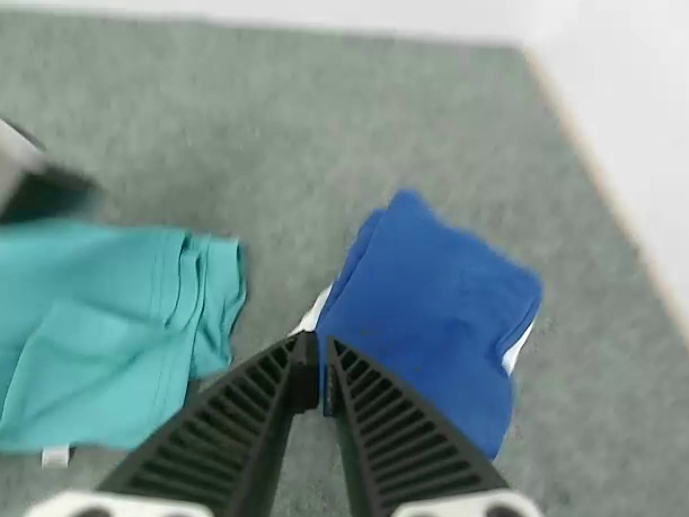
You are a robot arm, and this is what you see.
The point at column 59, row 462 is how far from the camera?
about 29.7 cm

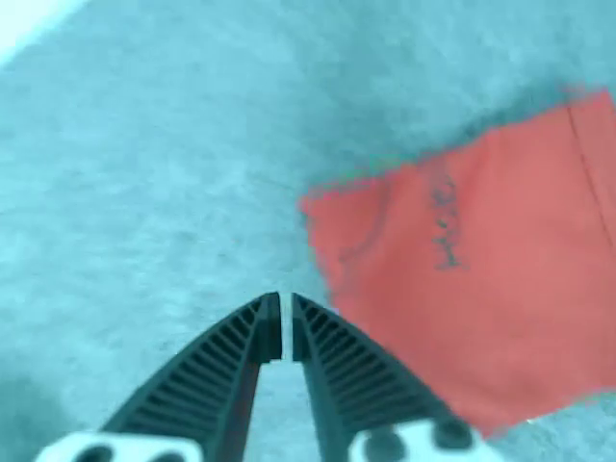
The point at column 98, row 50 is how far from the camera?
about 28.8 cm

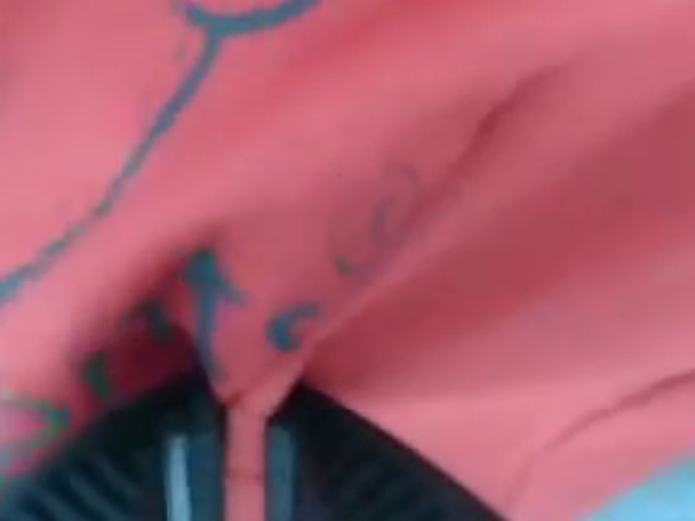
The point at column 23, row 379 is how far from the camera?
about 14.4 cm

